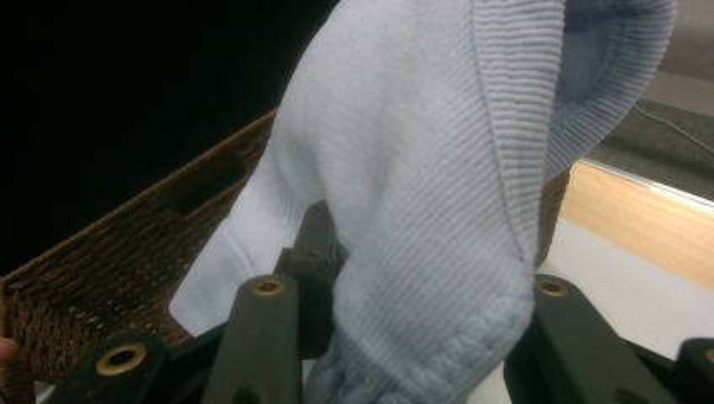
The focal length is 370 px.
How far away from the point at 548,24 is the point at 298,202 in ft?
0.314

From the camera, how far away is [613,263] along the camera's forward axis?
1.040 feet

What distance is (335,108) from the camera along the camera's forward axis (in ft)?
0.314

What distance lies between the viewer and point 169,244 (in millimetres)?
376

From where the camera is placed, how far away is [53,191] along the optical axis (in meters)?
0.315

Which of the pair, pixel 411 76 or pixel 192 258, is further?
pixel 192 258

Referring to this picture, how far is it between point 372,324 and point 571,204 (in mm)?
395

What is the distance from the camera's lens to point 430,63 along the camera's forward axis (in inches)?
2.84

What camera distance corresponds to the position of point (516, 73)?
0.062 metres

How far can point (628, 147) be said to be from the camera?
1.247 m

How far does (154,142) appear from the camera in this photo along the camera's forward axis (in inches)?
13.93

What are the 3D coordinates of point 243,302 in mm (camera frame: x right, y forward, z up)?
(-21, 68, -19)

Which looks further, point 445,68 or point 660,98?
point 660,98

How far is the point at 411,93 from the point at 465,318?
0.044m

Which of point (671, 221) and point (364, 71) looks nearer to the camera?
point (364, 71)

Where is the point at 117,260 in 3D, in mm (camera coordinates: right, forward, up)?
(-229, 348, -56)

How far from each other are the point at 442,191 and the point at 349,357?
1.47 inches

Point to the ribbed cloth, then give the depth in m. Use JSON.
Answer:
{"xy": [421, 169], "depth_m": 0.067}
